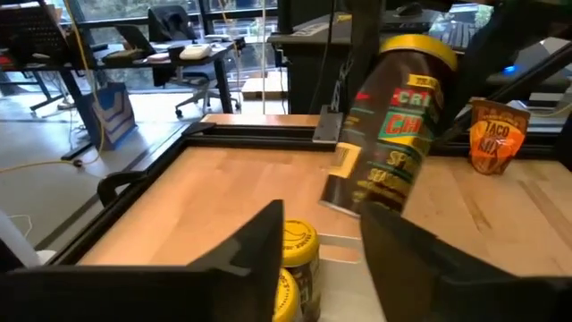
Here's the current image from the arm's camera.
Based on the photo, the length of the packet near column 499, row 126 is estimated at 111 mm.
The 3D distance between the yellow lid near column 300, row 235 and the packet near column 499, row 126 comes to 394 mm.
